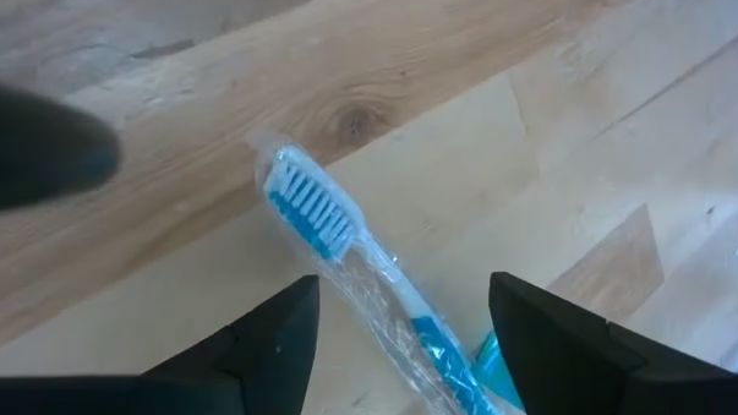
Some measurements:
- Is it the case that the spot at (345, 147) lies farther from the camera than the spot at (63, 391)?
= Yes.
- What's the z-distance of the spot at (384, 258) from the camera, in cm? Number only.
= 12.7
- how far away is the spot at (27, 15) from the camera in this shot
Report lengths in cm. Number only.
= 8.5
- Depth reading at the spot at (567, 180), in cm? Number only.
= 15.9
